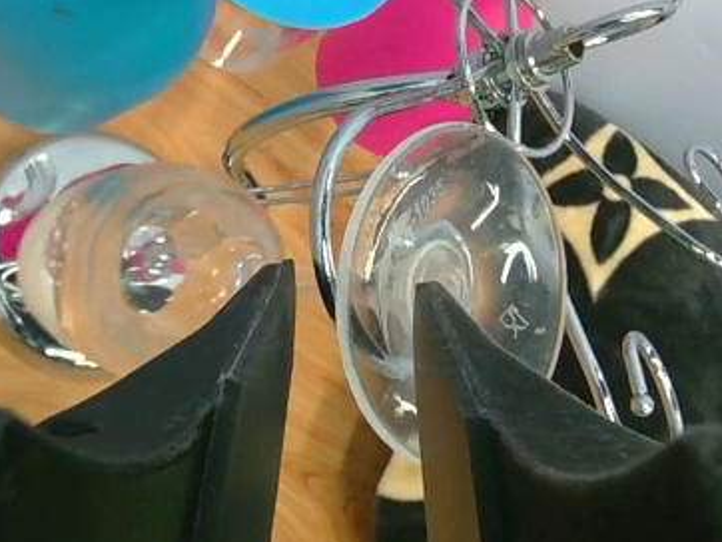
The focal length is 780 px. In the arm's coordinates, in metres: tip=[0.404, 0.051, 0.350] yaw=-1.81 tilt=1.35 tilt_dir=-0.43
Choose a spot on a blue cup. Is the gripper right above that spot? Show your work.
Blue cup: at (70, 12)
Where the gripper would land: (351, 291)
Error right in the picture ≈ -0.040 m
Error up in the picture ≈ 0.087 m
Picture right, in the arm's axes = (cos(yaw), sin(yaw)) = (cos(-1.81), sin(-1.81)) = (-0.237, -0.972)
Picture up, in the arm's axes = (-sin(yaw), cos(yaw)) = (0.972, -0.237)
Move = error right × picture right + error up × picture up = -0.040 × (-0.237, -0.972) + 0.087 × (0.972, -0.237) = (0.094, 0.018) m
Target = tip + move = (0.404, 0.051) + (0.094, 0.018) = (0.498, 0.069) m
Length of the move = √(0.094² + 0.018²) = 0.096 m
Lined up (within 0.02 m)? 0.096 ≥ 0.02, so no
